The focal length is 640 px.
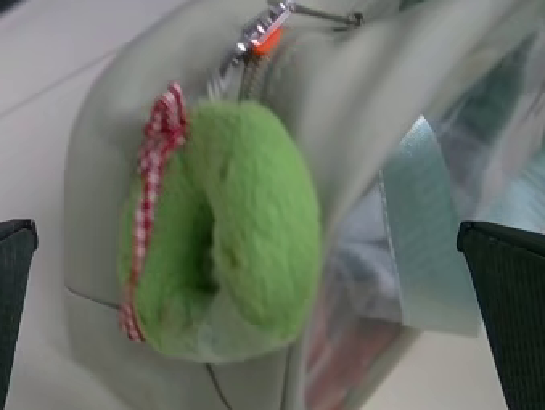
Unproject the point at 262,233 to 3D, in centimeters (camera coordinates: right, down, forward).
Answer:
(-0.2, 0.5, 11.1)

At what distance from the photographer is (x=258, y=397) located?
0.555ft

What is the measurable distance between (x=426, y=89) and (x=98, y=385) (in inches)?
6.32

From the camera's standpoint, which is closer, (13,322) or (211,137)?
(13,322)

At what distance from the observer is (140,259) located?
5.53 inches

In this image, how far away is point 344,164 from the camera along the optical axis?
134mm

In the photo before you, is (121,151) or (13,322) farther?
(121,151)

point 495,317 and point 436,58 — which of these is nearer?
point 495,317

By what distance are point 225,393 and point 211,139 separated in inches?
3.36

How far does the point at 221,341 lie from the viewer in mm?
135

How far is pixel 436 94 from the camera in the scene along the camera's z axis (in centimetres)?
15.6

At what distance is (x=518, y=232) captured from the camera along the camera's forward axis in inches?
3.89

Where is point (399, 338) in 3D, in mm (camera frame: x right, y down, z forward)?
(50, 54, 263)

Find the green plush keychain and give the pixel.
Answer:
[227,229]

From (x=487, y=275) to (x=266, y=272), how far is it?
0.116 feet

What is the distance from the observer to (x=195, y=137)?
0.125 meters

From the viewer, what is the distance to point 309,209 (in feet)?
0.380

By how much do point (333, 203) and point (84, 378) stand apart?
147mm
